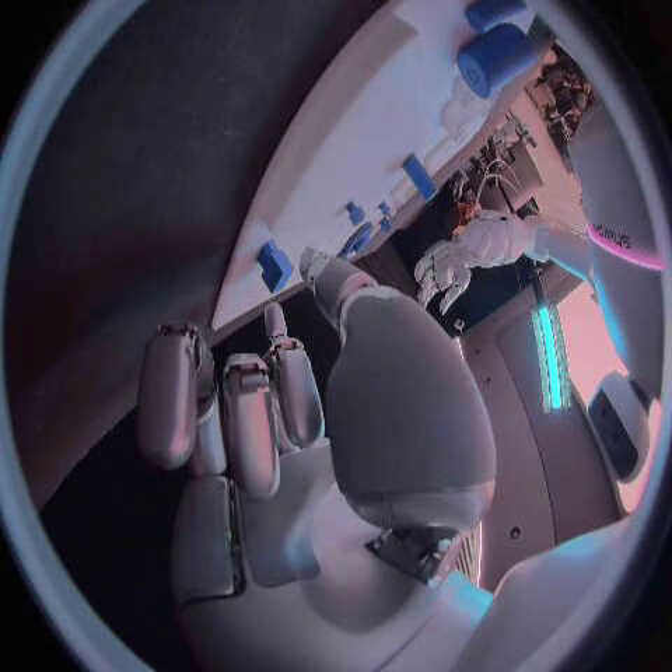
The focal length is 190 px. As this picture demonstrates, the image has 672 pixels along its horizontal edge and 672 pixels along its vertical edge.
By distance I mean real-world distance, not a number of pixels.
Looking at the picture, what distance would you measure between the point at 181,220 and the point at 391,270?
1964 mm

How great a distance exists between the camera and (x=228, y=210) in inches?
3.10

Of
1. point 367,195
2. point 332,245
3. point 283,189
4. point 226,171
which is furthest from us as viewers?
point 332,245

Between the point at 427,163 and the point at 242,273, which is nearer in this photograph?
the point at 242,273

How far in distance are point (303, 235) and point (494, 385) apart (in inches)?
82.75

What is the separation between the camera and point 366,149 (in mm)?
88

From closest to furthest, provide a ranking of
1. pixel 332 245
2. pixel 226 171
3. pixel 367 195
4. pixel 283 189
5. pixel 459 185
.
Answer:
pixel 226 171, pixel 283 189, pixel 367 195, pixel 332 245, pixel 459 185

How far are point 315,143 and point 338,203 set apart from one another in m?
0.069

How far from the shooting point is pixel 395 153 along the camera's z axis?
113 mm

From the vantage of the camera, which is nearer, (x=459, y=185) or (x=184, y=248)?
(x=184, y=248)

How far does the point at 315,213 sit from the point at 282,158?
5.5 cm

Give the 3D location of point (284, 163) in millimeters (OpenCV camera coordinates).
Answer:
(-21, -63, 70)

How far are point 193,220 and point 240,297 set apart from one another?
0.093 metres

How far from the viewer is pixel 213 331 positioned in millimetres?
177

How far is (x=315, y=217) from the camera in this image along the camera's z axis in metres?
0.129

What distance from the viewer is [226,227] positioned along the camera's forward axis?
8.6 cm

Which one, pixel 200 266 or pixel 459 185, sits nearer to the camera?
pixel 200 266

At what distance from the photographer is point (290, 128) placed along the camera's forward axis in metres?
0.061

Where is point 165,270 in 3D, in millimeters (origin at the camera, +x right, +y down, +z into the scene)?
(-83, -26, 72)

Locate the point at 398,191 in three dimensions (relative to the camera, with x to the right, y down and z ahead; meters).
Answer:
(0.095, -0.163, 0.224)

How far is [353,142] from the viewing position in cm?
7.6

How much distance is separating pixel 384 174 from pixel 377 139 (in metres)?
0.061

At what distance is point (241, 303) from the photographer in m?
0.169
